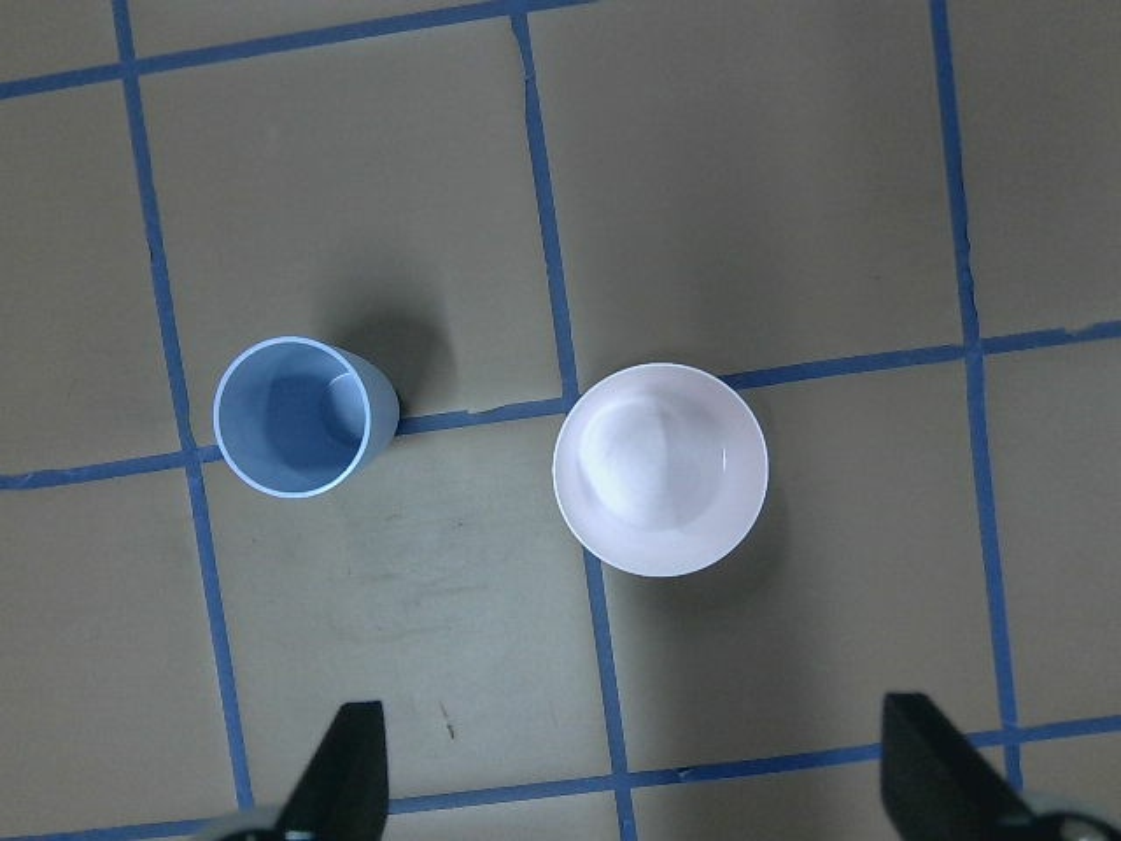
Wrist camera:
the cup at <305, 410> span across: 8 cm
